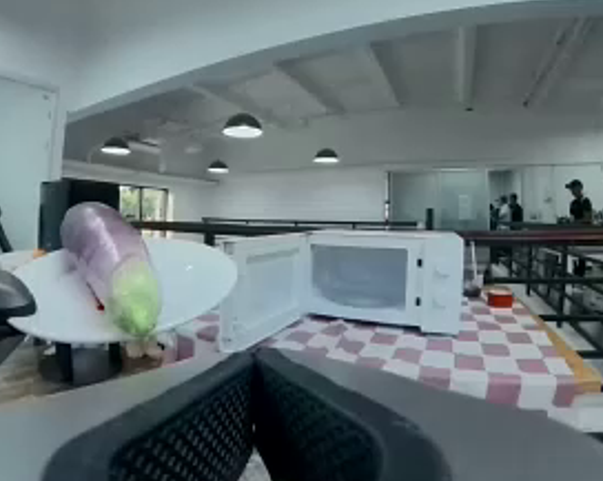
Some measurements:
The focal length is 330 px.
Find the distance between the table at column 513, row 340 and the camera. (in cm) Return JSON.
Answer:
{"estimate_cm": 76}
